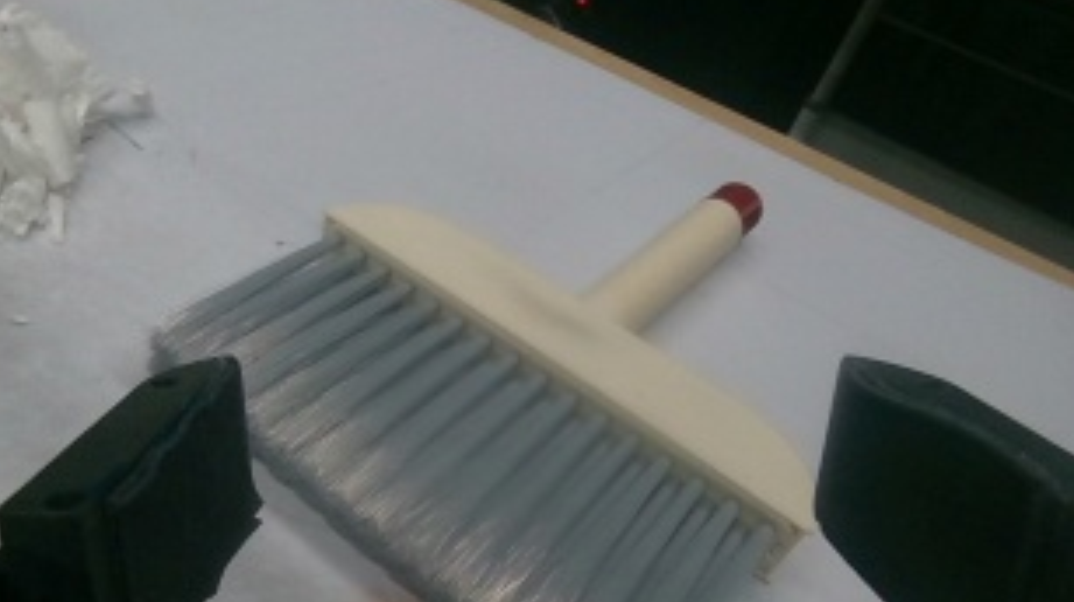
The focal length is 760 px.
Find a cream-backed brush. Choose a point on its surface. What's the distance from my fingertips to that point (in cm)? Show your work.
Where the fingertips would meet: at (534, 422), depth ≈ 11.2 cm
Cream-backed brush: at (523, 432), depth ≈ 19.1 cm
Ahead = object depth - fingertip depth = 19.1 - 11.2 = 7.9 cm
Right of the fingertips ≈ 0.3 cm
Down from the fingertips ≈ 0.7 cm
Distance = √(ahead² + right² + down²) = √(7.9² + 0.3² + 0.7²) = 7.9 cm
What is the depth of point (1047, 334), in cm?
34.0
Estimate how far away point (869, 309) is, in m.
0.32
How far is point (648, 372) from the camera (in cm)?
20.7
